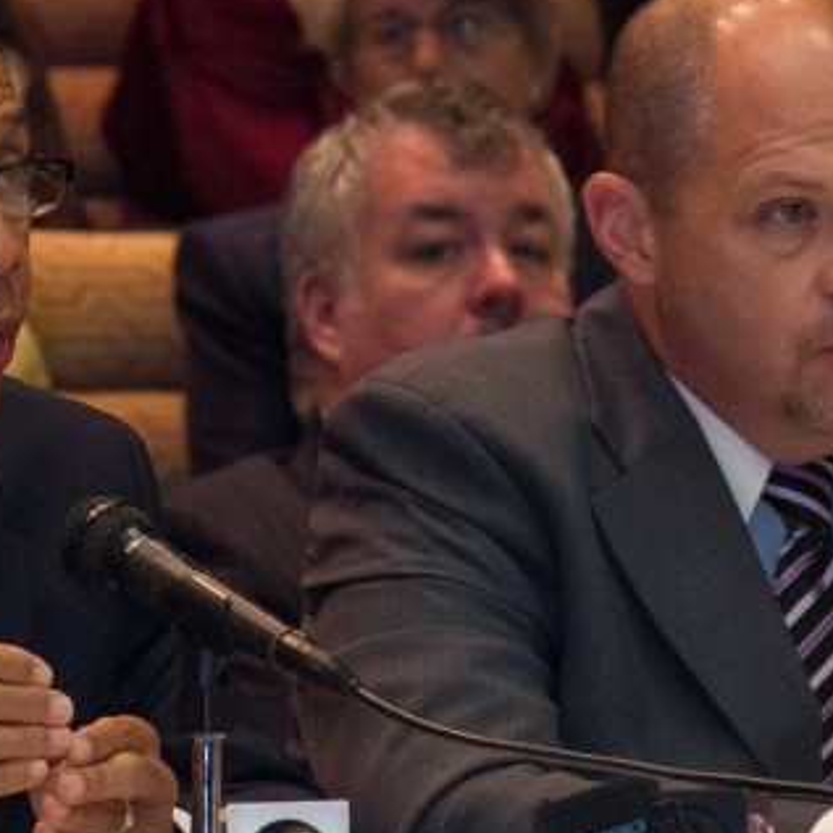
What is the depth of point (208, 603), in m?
3.95
